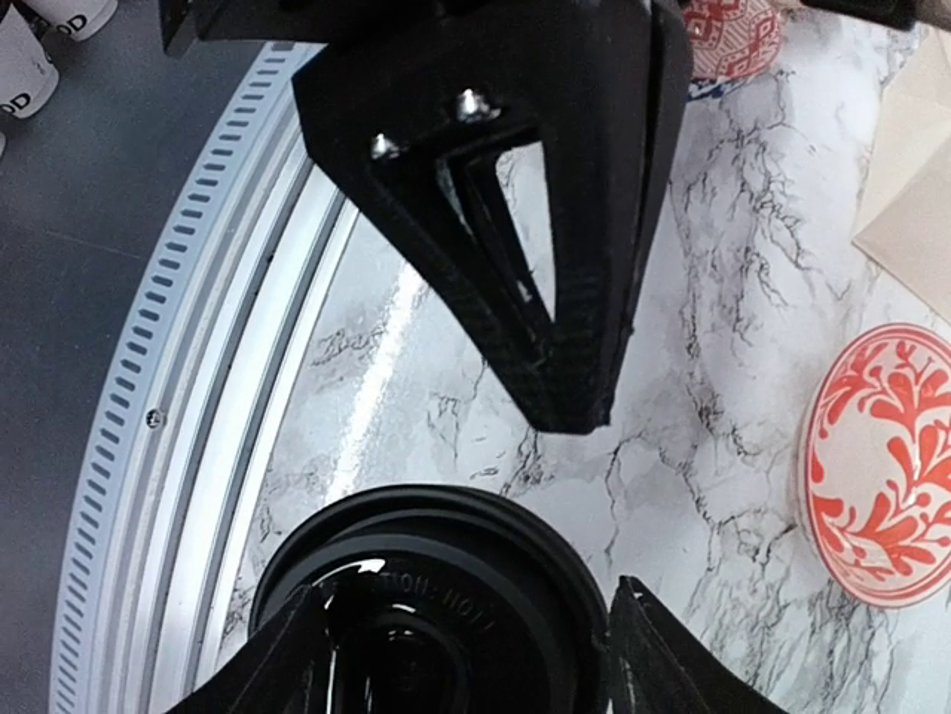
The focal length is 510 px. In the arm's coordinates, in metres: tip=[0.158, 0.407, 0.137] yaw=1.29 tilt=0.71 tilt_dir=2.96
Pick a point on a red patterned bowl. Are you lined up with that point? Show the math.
Red patterned bowl: at (877, 435)
Where the gripper would land, going straight down: (469, 613)
Offset right in the image ≈ 0.189 m
Offset up in the image ≈ 0.033 m
Image right, in the arm's axes = (cos(yaw), sin(yaw)) = (cos(1.29), sin(1.29)) = (0.277, 0.961)
Image up, in the arm's axes = (-sin(yaw), cos(yaw)) = (-0.961, 0.277)
Move = offset right × image right + offset up × image up = 0.189 × (0.277, 0.961) + 0.033 × (-0.961, 0.277) = (0.021, 0.191) m
Goal = tip + move = (0.158, 0.407) + (0.021, 0.191) = (0.179, 0.598) m
Distance to move = √(0.021² + 0.191²) = 0.192 m
Lined up (within 0.02 m)? 0.192 ≥ 0.02, so no
